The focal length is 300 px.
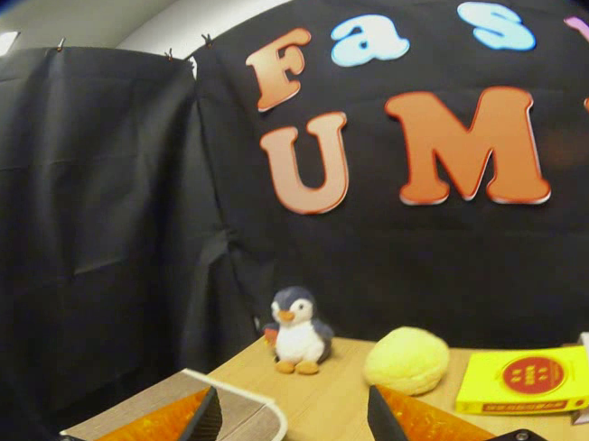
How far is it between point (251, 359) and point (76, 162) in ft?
2.881

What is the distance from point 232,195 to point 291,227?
29.9cm

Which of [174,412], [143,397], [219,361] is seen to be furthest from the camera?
[219,361]

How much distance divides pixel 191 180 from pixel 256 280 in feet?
1.665

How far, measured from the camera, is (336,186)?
859mm

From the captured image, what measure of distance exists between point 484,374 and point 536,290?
0.986ft

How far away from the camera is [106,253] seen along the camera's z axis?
794 millimetres

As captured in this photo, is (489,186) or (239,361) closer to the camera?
(489,186)

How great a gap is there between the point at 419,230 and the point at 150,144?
96.4 centimetres

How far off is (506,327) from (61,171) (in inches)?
53.12

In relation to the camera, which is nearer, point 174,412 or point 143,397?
point 174,412

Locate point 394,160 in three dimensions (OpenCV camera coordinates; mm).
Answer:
(258, -188, 740)

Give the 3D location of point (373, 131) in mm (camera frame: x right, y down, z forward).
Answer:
(211, -288, 764)

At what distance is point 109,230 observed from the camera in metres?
0.820

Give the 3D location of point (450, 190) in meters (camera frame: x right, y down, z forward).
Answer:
(0.378, -0.098, 0.658)

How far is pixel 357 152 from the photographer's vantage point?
0.803 meters

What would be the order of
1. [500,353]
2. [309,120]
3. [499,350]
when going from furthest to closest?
[309,120], [499,350], [500,353]

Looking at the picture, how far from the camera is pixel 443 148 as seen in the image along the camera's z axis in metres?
0.656

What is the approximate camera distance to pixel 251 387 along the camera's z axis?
1.883ft

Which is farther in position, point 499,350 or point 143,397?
point 499,350

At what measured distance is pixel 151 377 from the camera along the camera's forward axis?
809mm

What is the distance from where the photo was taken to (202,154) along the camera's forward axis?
1.150m

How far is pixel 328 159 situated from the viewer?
2.833 feet
